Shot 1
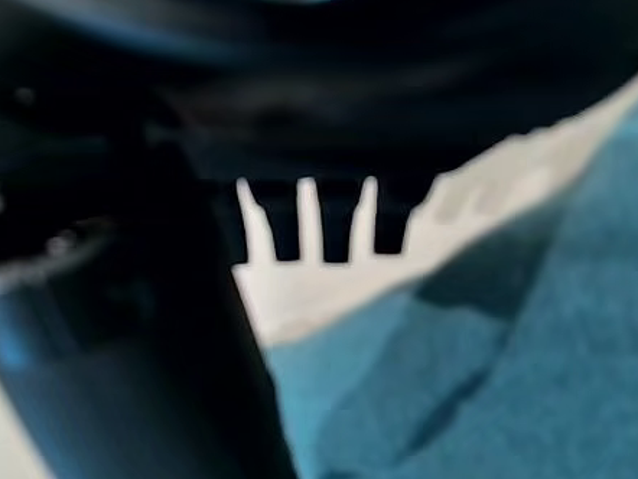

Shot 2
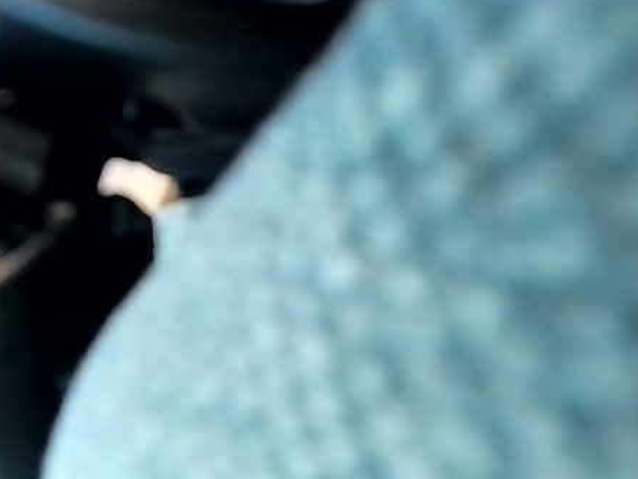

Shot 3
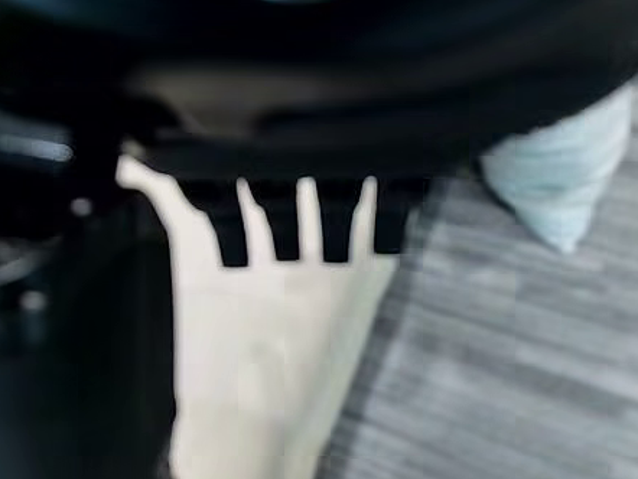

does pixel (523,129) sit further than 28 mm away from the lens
yes
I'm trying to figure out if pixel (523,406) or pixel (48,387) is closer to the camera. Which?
pixel (48,387)
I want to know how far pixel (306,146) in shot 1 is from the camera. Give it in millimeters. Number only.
67
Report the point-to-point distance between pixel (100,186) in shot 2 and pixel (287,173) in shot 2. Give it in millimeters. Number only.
33
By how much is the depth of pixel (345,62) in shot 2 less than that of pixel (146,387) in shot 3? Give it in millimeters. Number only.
28
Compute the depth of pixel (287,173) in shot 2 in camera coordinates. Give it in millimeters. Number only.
55
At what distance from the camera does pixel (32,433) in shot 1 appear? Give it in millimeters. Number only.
66
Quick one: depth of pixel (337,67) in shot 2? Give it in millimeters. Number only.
49
